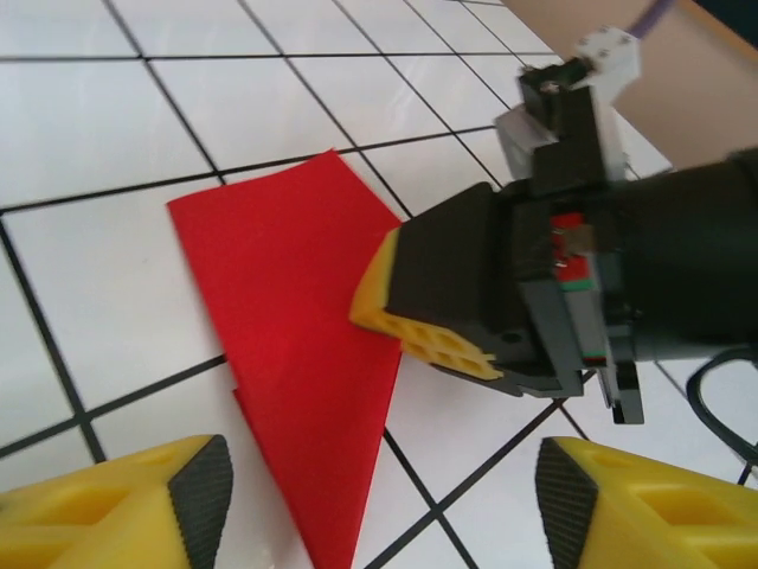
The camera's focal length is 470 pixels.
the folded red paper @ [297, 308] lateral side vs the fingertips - Left
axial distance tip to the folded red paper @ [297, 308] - 125 millimeters
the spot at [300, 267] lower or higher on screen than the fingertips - Higher
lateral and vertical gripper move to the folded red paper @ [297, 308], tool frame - Left: 40 millimeters, down: 36 millimeters
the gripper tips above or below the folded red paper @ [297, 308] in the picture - Below
